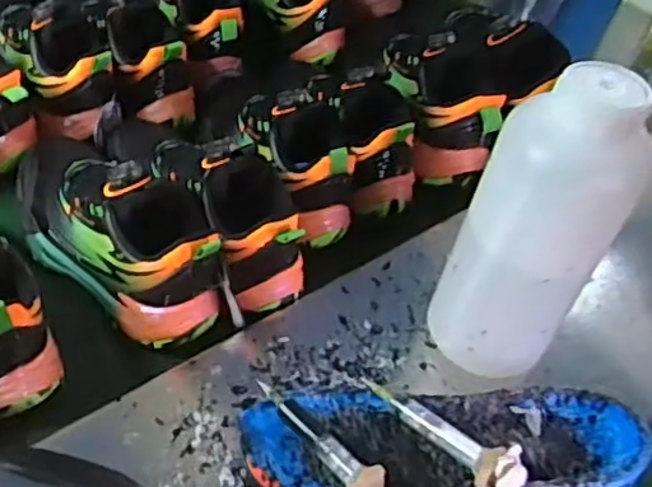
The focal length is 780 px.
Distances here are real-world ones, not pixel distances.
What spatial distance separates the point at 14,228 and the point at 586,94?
48.5cm

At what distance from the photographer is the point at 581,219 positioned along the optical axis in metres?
0.50

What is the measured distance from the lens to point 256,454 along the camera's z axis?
527mm

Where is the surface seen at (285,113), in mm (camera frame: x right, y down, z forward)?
(-38, -119, 711)

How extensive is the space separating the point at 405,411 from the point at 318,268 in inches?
7.79

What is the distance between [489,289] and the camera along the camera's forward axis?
1.891 ft

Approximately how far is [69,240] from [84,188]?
0.05m

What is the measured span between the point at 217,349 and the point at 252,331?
34 millimetres

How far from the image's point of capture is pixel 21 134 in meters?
0.72

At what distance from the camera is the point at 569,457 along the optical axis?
0.57 m

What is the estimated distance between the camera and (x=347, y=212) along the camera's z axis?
728 mm

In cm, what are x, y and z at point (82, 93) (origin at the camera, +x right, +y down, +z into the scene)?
(-23.8, -14.7, 73.2)

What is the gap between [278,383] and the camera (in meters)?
0.61

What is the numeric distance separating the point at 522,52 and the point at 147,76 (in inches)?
15.09

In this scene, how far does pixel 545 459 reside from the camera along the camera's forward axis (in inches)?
22.07

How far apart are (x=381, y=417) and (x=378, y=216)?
0.25 metres

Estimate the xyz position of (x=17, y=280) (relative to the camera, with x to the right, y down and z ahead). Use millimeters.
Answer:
(-225, 27, 544)

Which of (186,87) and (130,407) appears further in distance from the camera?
(186,87)

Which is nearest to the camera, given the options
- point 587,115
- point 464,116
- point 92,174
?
point 587,115

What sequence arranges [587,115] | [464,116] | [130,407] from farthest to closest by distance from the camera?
[464,116] → [130,407] → [587,115]

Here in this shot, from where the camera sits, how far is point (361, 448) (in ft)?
1.82

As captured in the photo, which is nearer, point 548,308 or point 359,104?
point 548,308

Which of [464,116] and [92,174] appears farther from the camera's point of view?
[464,116]
